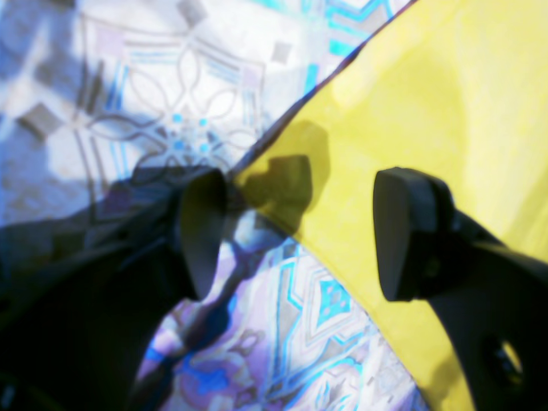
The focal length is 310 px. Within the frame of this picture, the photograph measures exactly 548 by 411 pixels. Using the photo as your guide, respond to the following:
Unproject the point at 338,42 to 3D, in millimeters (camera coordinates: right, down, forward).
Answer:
(28, -70, 131)

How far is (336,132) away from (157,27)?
0.081m

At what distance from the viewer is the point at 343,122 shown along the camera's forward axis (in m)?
0.145

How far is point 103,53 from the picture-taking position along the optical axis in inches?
3.61

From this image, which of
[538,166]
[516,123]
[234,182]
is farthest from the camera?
[538,166]

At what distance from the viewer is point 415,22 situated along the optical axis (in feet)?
0.508

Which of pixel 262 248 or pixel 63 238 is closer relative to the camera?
pixel 63 238

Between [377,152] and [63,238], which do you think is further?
[377,152]

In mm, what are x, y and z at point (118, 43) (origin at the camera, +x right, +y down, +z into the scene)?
(-43, -46, 93)

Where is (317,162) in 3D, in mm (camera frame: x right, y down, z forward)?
(21, -20, 142)

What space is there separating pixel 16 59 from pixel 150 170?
41 millimetres

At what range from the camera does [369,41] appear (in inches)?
5.56

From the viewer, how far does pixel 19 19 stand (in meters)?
0.082

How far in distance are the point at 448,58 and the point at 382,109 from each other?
6.6 centimetres

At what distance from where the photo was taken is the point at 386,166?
16.9 centimetres

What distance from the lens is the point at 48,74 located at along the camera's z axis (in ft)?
0.286

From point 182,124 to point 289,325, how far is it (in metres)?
0.106

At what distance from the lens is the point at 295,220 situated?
5.59 inches

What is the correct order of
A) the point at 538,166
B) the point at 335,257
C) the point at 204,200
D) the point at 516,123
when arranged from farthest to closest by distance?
the point at 538,166
the point at 516,123
the point at 335,257
the point at 204,200

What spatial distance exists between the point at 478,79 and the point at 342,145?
13.7 centimetres

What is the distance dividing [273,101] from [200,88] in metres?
0.029

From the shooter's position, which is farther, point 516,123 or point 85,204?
point 516,123

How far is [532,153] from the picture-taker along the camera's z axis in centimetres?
29.3
